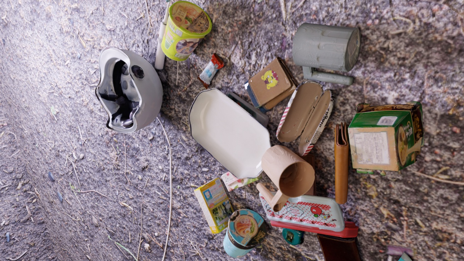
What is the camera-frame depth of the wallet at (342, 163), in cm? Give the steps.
Edges: (341, 122), (341, 203)
Physical span across the view ≈ 16.4 cm
Apparent span = 203 − 122 = 81 px
Focal length ≈ 330 px
Distance from the camera = focal length × physical span / apparent span = 330 × 16.4 / 81 = 66.8 cm
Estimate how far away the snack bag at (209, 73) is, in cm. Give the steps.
Edges: (221, 57), (202, 83)
Physical span across the view ≈ 8.5 cm
Apparent span = √((221 − 202)² + (83 − 57)²) = 32 px
Distance from the camera = focal length × physical span / apparent span = 330 × 8.5 / 32 = 87.7 cm
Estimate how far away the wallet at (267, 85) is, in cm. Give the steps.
Edges: (251, 100), (290, 71)
Physical span across the view ≈ 11.3 cm
Apparent span = √((290 − 251)² + (100 − 71)²) = 49 px
Distance from the camera = focal length × physical span / apparent span = 330 × 11.3 / 49 = 76.1 cm
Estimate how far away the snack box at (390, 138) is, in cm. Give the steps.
Edges: (348, 138), (424, 138)
Physical span across the view ≈ 13.6 cm
Apparent span = 424 − 348 = 76 px
Distance from the camera = focal length × physical span / apparent span = 330 × 13.6 / 76 = 59.1 cm
